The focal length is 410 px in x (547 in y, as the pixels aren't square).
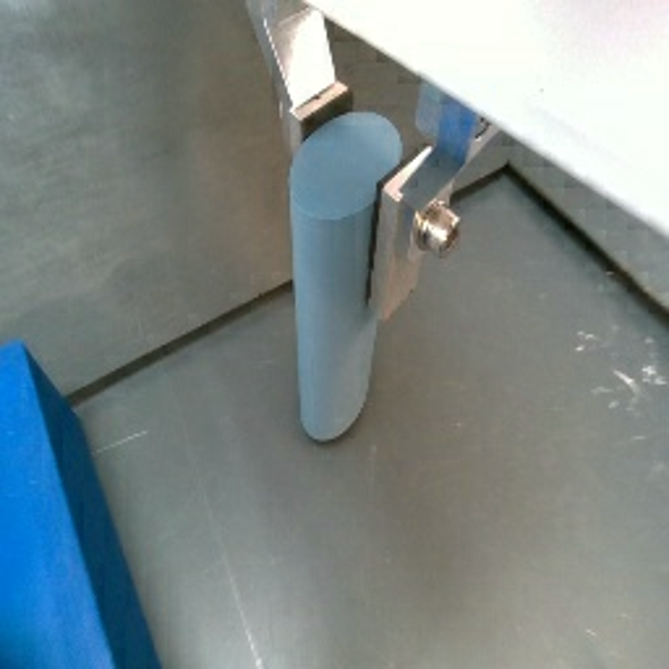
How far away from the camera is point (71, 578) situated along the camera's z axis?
4.82 inches

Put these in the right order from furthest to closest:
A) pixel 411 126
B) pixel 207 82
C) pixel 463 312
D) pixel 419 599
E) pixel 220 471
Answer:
pixel 411 126, pixel 463 312, pixel 207 82, pixel 220 471, pixel 419 599

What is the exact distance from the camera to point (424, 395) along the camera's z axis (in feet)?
0.69

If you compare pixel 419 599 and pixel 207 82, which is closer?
pixel 419 599

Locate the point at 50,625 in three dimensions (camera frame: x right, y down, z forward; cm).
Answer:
(-7.9, 6.2, 11.7)

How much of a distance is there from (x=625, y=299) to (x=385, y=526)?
0.18 m

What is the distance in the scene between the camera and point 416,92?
260 millimetres

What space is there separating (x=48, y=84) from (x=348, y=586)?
216 millimetres

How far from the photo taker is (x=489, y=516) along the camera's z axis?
0.592 feet

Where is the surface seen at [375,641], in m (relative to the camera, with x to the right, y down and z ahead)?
(0.019, 0.089, 0.158)

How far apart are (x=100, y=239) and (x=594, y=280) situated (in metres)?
0.28

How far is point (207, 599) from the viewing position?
165 mm

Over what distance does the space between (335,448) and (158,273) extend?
0.11 m

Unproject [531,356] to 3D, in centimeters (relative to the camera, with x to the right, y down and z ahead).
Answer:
(11.1, 0.8, 22.1)

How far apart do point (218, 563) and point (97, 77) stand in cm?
17.9

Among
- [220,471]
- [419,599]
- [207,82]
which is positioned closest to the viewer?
[419,599]

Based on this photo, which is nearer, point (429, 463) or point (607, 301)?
point (429, 463)

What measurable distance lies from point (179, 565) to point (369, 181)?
0.14m

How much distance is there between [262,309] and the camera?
0.779 feet

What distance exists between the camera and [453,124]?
0.11 metres

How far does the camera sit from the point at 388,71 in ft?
0.82

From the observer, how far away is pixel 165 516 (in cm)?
18.1
